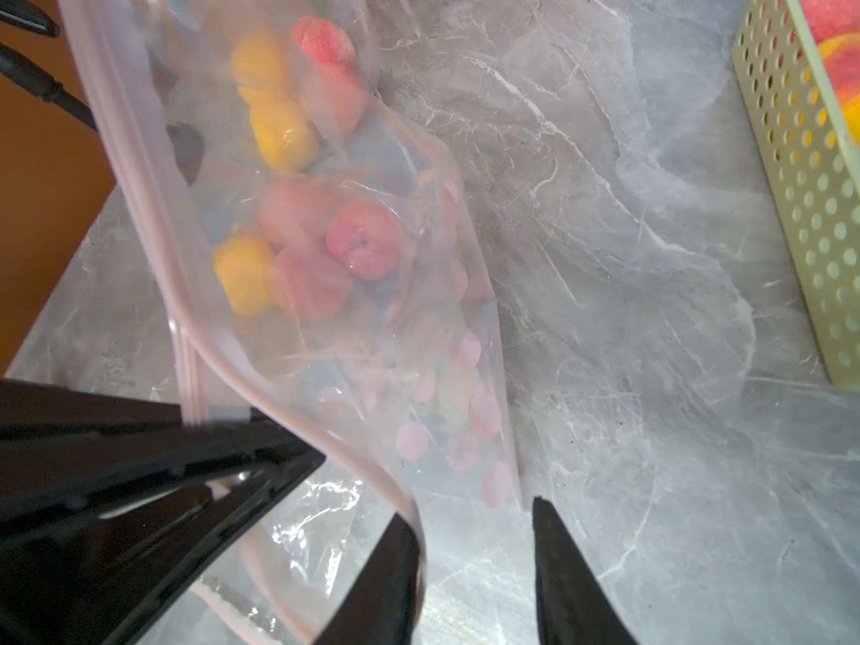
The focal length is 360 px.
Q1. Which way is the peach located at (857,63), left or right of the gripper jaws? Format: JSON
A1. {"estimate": "right"}

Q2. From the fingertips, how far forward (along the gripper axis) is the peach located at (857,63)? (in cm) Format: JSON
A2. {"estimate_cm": 19.5}

